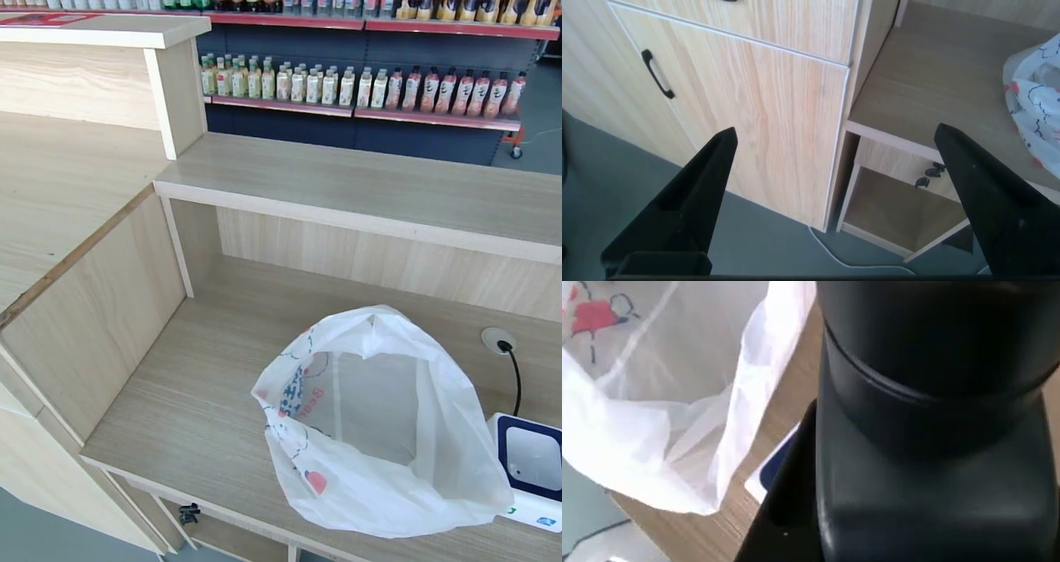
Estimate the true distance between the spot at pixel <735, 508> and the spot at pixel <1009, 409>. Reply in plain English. My estimate is 333 mm.
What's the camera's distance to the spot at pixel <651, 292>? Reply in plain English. The depth is 414 mm.
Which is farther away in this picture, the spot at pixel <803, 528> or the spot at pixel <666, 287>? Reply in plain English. Looks like the spot at pixel <666, 287>.
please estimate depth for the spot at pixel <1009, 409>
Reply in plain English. Looks like 56 mm.
